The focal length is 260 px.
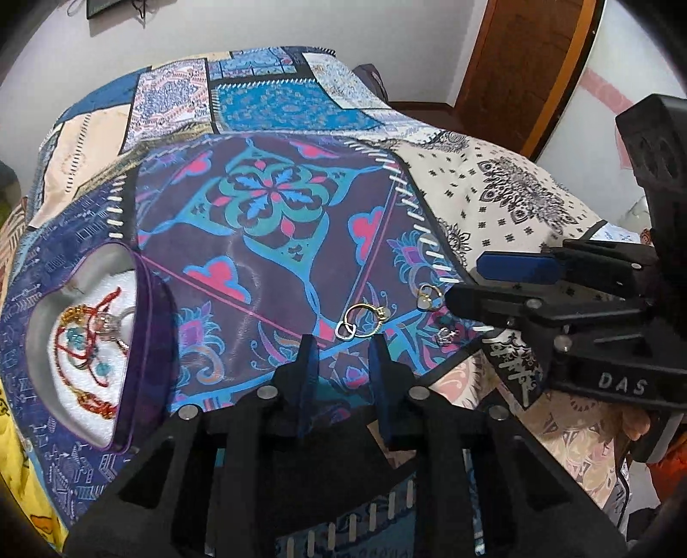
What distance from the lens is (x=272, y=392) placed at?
0.077 metres

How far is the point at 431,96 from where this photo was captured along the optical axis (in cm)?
161.0

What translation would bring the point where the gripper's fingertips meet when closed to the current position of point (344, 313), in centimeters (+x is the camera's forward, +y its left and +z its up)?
(1.1, 0.0, 1.5)

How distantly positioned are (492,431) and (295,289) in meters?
0.111

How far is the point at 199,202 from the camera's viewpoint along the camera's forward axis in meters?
0.138

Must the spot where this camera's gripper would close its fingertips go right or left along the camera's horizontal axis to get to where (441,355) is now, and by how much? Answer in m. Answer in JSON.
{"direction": "right", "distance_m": 0.054}

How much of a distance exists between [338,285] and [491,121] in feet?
6.425

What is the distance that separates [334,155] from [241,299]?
130 millimetres

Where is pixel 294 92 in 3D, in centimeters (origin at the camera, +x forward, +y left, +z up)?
(41.8, 9.8, 36.1)

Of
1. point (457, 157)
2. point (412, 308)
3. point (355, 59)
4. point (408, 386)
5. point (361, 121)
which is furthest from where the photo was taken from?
point (355, 59)

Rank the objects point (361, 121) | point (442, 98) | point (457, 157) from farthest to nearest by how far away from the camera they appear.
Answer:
1. point (442, 98)
2. point (361, 121)
3. point (457, 157)

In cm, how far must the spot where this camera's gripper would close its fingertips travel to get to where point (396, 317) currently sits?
3.6

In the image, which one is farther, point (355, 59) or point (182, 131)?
point (355, 59)

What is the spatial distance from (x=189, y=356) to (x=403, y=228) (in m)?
0.149

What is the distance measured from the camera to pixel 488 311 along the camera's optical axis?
0.362ft

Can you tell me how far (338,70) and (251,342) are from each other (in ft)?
2.100

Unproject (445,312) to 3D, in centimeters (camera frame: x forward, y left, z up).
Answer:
(15.4, -6.2, -2.2)

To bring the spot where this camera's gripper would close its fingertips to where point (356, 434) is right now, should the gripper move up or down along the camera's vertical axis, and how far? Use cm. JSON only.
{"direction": "down", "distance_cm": 3.6}

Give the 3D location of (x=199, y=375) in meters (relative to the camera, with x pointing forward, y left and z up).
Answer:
(0.107, 0.070, -0.048)

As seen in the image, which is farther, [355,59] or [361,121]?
[355,59]

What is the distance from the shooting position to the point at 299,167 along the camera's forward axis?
17.2cm

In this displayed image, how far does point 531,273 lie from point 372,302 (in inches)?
3.89

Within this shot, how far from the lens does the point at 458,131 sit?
1602mm

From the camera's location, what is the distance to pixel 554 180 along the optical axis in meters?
0.230

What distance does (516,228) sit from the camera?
16.2 centimetres

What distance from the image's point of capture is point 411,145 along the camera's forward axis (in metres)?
0.223

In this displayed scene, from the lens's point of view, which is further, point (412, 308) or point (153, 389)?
point (412, 308)
